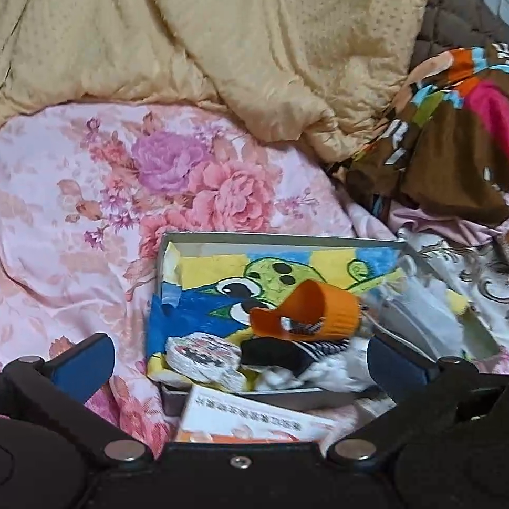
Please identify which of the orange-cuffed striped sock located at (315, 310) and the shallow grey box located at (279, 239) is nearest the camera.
orange-cuffed striped sock
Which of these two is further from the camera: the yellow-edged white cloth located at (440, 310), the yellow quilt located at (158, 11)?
yellow quilt
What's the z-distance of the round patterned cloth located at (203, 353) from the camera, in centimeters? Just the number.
30.8
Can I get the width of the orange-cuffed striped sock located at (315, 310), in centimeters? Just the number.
4.8
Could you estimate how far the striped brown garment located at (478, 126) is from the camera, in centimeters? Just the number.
54.6
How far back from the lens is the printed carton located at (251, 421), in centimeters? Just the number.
24.9
